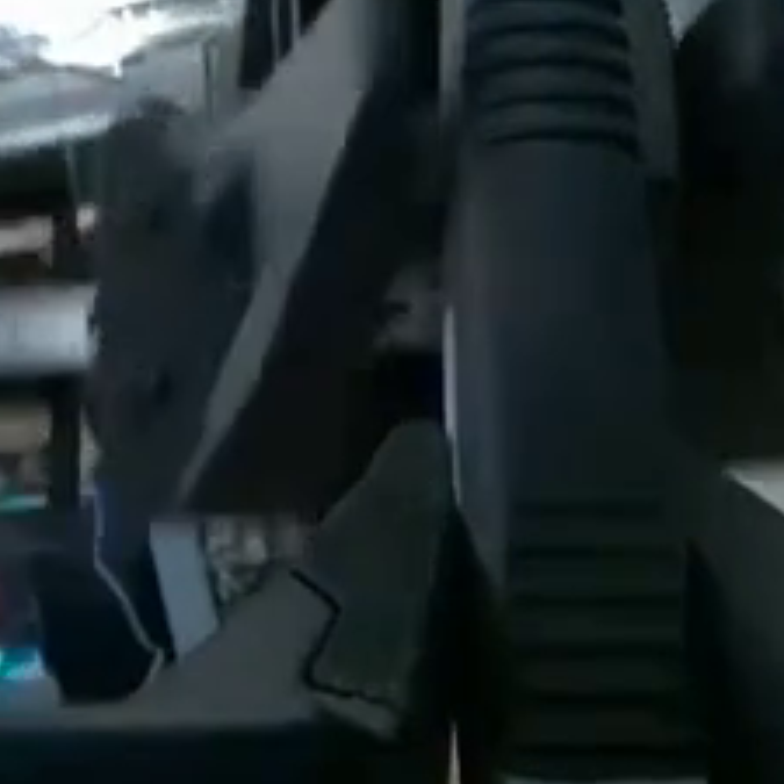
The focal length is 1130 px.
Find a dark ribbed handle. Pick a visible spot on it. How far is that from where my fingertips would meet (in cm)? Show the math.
Where the fingertips would meet: pixel (542, 479), depth ~ 11.0 cm
Dark ribbed handle: pixel (562, 447), depth ~ 8.5 cm
Forward = object depth - fingertip depth = 8.5 - 11.0 = -2.5 cm
Right of the fingertips ~ -0.1 cm
Down from the fingertips ~ -0.7 cm
Straight-line distance = sqrt(forward**2 + right**2 + down**2) = sqrt((-2.5)**2 + (-0.1)**2 + (-0.7)**2) = 2.6 cm
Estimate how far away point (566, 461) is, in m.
0.084
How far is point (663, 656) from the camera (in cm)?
7.8
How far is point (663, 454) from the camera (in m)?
0.086
